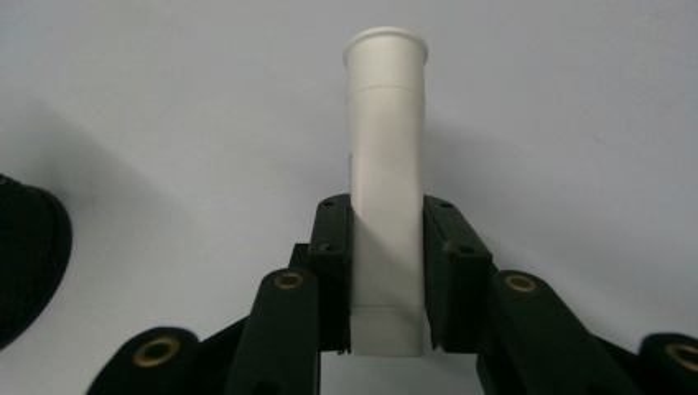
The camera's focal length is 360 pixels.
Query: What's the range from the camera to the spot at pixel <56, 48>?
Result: 21.9 cm
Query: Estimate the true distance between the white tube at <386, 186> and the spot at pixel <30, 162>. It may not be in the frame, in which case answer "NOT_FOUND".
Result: 19.7 cm
